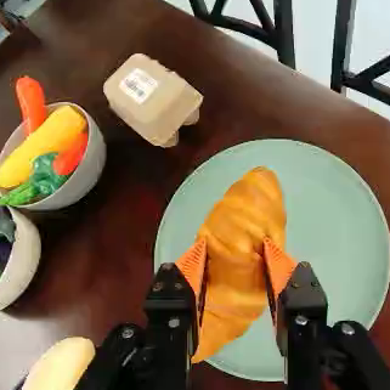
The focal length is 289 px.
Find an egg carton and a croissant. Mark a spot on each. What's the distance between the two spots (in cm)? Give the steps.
Egg carton: at (154, 100), depth ~ 37.5 cm
Croissant: at (245, 227), depth ~ 18.9 cm
Difference in the image plane ~ 18.3 cm
Depth difference = 37.5 - 18.9 = 18.6 cm
Total distance = sqrt(difference in the image plane**2 + depth difference**2) = sqrt(18.3**2 + 18.6**2) = 26.1 cm
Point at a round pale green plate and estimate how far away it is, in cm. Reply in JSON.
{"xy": [348, 215], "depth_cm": 30.5}
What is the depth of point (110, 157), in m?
0.455
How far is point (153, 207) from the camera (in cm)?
39.6
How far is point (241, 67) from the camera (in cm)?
43.8
